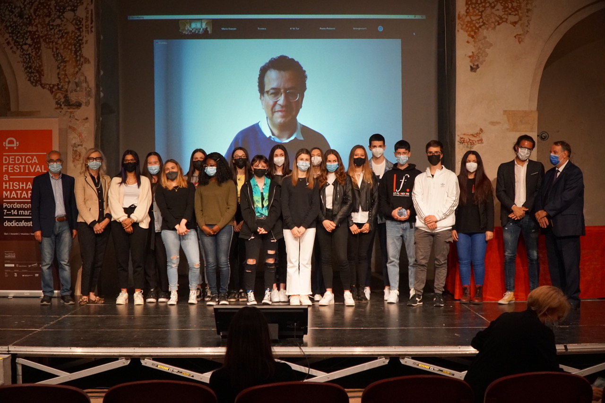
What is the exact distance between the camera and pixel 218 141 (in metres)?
7.33

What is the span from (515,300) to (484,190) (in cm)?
121

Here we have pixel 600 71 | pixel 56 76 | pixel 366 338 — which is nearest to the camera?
pixel 366 338

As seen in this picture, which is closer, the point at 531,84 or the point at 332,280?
the point at 332,280

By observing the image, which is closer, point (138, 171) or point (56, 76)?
point (138, 171)

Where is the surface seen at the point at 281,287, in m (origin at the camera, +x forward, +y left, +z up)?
(6.05, 0.22, -0.92)

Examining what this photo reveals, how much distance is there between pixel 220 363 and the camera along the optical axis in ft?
15.1

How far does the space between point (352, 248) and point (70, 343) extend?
110 inches

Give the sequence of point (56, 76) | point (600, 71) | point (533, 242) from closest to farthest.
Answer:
point (533, 242), point (56, 76), point (600, 71)

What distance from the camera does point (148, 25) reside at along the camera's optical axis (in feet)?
23.9

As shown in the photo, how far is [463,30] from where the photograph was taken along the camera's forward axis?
23.2 feet

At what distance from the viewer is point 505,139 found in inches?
278

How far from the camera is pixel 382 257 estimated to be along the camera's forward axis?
6086 millimetres

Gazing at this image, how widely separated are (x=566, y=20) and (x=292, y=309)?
5410 mm

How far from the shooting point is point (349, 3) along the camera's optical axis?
24.1 feet

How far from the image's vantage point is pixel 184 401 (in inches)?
97.6

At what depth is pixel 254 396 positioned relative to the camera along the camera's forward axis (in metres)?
2.40

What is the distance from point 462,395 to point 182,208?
384 cm

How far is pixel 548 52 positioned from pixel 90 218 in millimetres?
5837

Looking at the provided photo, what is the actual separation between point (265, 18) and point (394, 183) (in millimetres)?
3021

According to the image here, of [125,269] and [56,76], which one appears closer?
[125,269]

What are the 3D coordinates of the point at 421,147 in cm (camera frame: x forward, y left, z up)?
(742, -156, 71)

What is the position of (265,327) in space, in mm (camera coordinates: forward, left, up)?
(2717, 175, -602)
